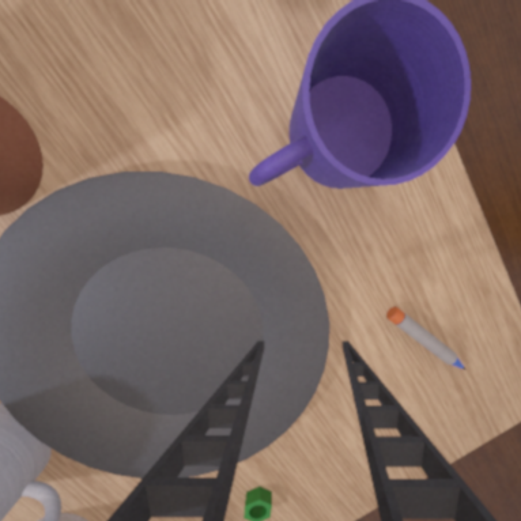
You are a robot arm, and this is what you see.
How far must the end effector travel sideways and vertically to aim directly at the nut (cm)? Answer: Left 4.3 centimetres and down 19.8 centimetres.
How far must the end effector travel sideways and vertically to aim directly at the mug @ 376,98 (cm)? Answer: Right 5.3 centimetres and up 15.2 centimetres.
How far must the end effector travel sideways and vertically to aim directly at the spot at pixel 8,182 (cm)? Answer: Left 18.1 centimetres and up 9.1 centimetres.
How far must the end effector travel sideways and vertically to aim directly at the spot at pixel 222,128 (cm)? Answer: Left 5.8 centimetres and up 13.0 centimetres.
